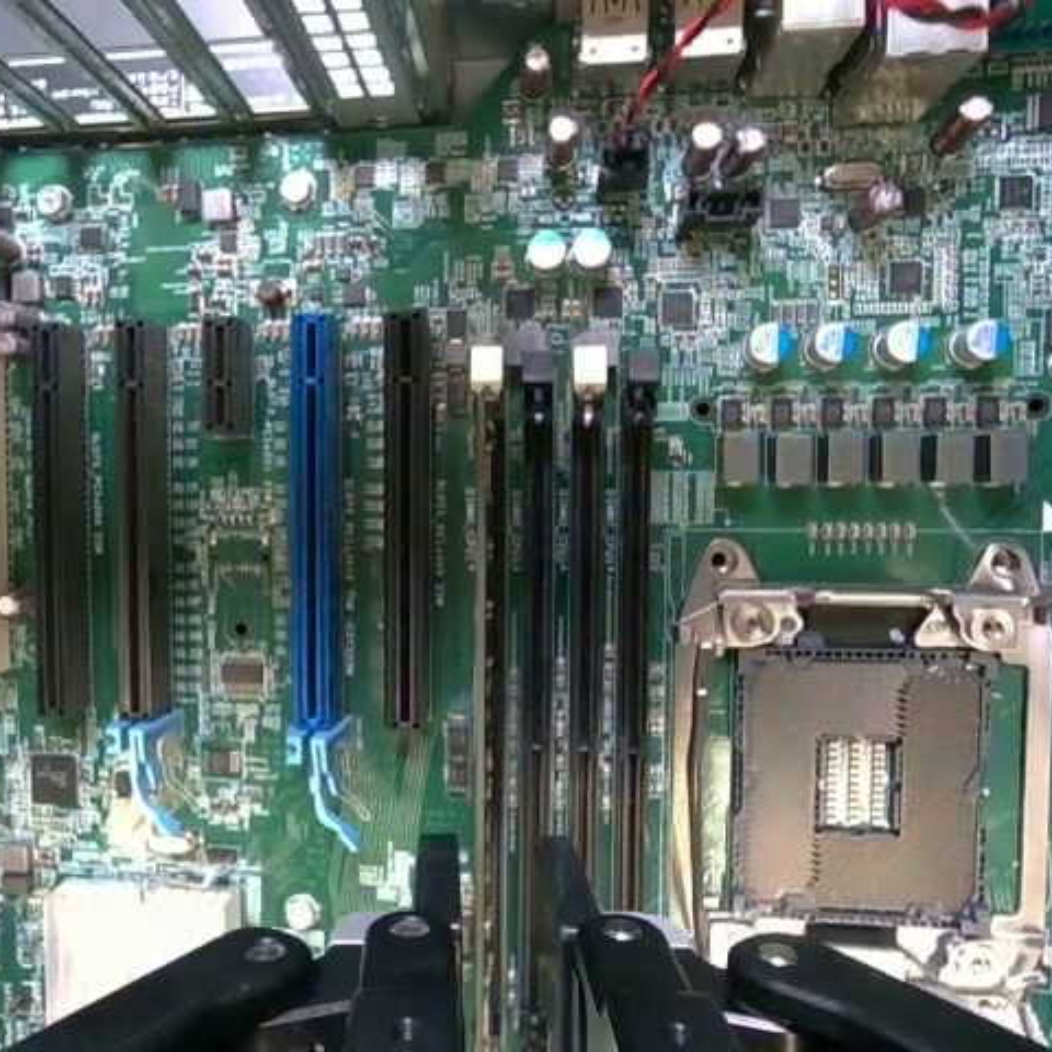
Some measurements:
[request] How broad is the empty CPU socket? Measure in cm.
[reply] Roughly 4.8 centimetres.
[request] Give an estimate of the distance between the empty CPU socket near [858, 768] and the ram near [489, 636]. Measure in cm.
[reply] approx 8.4 centimetres
